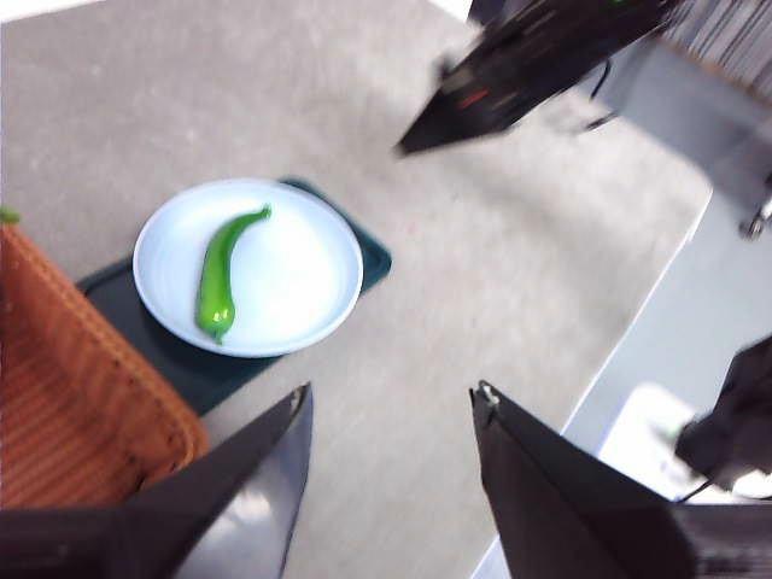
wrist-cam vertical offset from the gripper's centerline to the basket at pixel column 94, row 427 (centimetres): down by 16.6
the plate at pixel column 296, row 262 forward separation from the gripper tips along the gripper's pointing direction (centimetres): 41.3
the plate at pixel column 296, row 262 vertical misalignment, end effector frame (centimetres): down by 9.5
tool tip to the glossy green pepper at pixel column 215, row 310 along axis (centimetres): 31.5
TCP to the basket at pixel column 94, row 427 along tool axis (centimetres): 23.1
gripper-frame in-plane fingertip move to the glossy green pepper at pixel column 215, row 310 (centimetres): left by 15.2, down by 10.7
